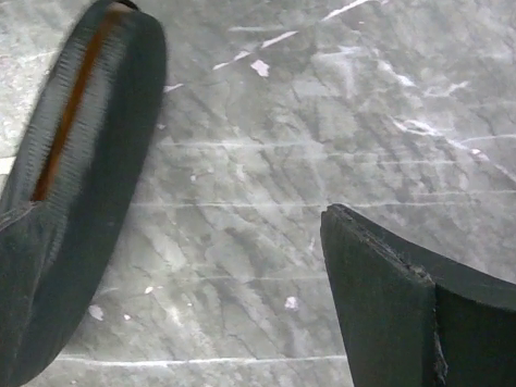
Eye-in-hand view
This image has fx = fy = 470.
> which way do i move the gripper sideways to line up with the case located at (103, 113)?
Left
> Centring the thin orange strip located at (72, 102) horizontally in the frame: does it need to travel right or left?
Right
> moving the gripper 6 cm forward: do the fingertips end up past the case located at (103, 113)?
Yes
